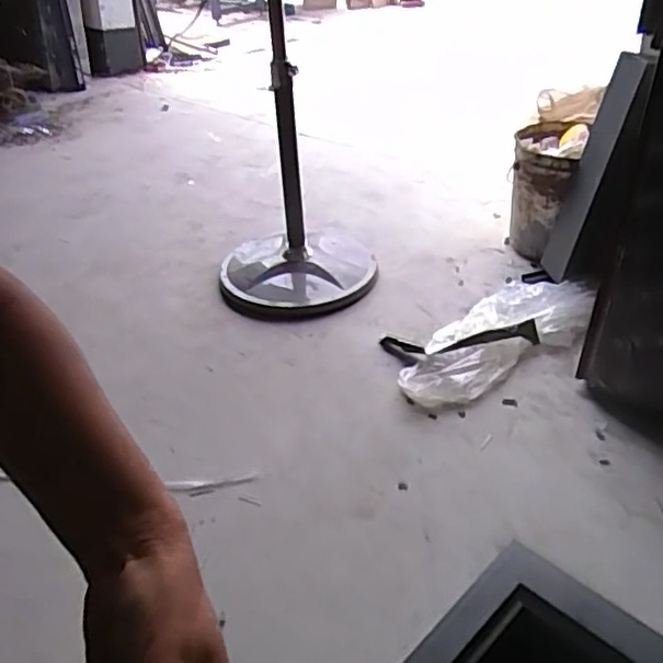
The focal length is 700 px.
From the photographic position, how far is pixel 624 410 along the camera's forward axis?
1.458m

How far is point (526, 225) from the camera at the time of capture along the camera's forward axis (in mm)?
1998

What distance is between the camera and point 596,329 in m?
1.476

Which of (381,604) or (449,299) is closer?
(381,604)

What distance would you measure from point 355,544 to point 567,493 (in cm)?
41.0

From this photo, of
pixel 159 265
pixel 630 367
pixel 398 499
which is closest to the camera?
pixel 398 499

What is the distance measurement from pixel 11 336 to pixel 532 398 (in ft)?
4.284

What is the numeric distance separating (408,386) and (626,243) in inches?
20.76

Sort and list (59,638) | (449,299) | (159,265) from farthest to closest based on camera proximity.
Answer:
(159,265) → (449,299) → (59,638)

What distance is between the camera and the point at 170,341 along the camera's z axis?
181.7 cm

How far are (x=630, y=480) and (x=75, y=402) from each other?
1.196m

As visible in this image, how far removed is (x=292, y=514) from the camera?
129.6 centimetres

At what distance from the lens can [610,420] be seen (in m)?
1.452

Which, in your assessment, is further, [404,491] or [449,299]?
[449,299]

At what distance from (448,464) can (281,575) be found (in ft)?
1.273

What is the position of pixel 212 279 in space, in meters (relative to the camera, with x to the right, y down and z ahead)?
(-0.346, -0.150, 1.995)

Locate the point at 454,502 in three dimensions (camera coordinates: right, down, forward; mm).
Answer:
(227, 313, 1359)

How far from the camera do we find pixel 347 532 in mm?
1257

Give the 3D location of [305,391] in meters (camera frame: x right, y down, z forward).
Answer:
(-0.061, 0.132, 1.595)

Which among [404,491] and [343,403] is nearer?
[404,491]

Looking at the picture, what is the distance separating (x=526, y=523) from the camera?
1.314 metres

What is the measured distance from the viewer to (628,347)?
57.05 inches

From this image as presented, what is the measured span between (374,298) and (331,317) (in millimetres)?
156
